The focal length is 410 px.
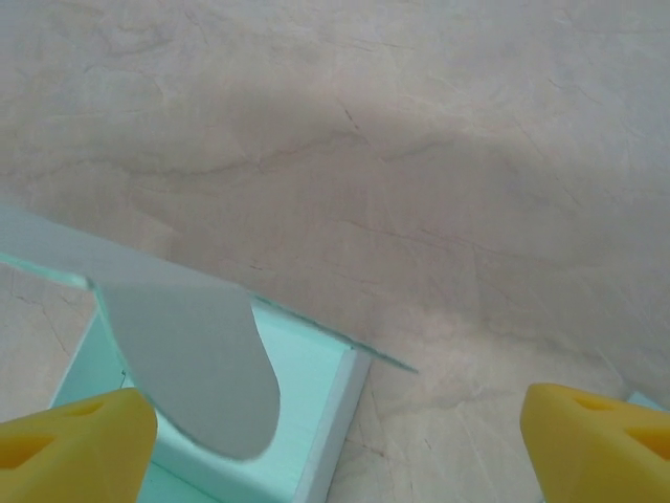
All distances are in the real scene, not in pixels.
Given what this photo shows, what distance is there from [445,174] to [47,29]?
1.382ft

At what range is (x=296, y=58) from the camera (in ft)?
0.974

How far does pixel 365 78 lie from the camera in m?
0.274

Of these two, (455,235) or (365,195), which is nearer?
(455,235)

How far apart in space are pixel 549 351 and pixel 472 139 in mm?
123

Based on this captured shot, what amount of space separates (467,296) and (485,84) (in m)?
0.130

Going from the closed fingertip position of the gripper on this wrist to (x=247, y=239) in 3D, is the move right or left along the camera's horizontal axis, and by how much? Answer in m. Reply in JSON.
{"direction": "left", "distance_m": 0.054}

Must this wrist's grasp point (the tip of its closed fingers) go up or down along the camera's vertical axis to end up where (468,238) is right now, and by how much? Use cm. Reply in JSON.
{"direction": "up", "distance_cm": 4.3}

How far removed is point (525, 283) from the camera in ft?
0.679

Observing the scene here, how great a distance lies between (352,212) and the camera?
24.7 cm

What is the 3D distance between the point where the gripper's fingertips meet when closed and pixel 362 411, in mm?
128

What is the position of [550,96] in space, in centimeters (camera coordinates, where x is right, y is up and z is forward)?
(12.5, 8.9, 23.2)

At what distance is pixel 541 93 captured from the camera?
23.4 centimetres

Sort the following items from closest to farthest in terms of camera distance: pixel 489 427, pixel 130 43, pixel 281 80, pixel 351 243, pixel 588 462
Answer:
pixel 588 462 < pixel 489 427 < pixel 351 243 < pixel 281 80 < pixel 130 43

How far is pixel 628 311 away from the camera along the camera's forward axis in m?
0.190

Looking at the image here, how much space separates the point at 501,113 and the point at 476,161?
0.111 ft

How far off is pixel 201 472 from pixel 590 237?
0.239m

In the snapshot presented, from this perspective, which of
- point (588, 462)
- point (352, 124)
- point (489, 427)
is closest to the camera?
point (588, 462)

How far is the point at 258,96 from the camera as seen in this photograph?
296 millimetres

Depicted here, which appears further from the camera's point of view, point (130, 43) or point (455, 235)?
point (130, 43)

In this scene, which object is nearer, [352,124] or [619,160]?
[619,160]

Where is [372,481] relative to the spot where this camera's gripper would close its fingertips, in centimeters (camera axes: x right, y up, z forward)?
(1.9, -7.7, 10.7)

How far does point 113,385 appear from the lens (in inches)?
9.85

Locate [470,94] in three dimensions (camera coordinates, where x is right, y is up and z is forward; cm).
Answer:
(8.5, 9.5, 24.7)

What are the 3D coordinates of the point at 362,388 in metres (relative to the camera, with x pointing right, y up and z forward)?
(0.017, -0.071, 0.214)

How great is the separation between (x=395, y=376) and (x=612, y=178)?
151mm

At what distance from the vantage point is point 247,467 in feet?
0.703
